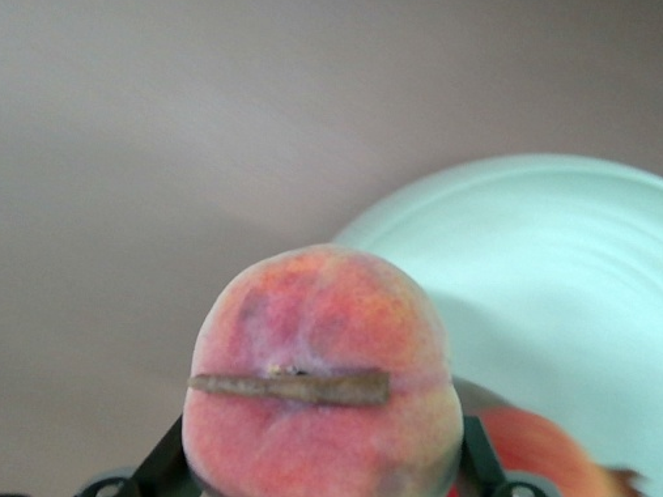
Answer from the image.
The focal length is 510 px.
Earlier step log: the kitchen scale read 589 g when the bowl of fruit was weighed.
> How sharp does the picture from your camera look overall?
It is rather soft and slightly blurry, especially in the background.
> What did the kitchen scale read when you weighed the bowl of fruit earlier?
589 g
> What's nearer the camera in this picture, the plate near [599, 274] or the peach near [319, 391]?
The peach
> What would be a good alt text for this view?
A peach with a brown stem piece across it, held by a black gripper near a pale green dish and another reddish fruit.
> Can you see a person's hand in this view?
No, no hand is visible.
> Please report the distance between the lens and pixel [153, 440]. In inches, please.
10.0 inches
